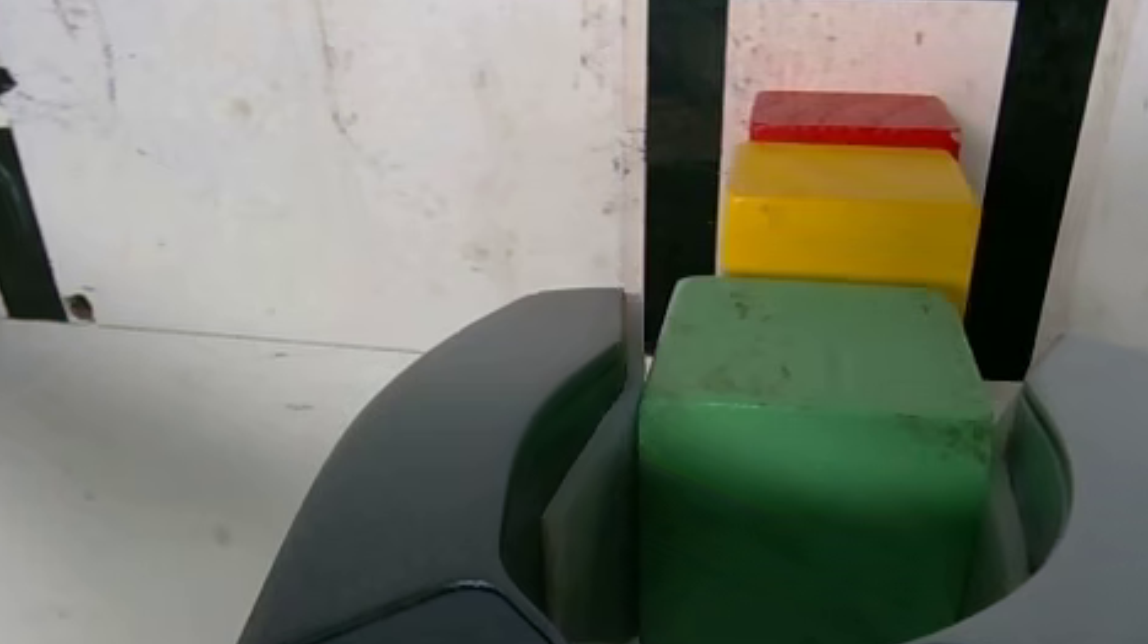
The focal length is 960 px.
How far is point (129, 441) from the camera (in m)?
0.295
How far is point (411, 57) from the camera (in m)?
0.228
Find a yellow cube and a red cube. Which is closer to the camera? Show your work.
Yellow cube: at (849, 217), depth ~ 15.0 cm
Red cube: at (854, 119), depth ~ 18.7 cm
Compare the depths: 15.0 < 18.7
Closer: yellow cube
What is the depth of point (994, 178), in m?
0.219
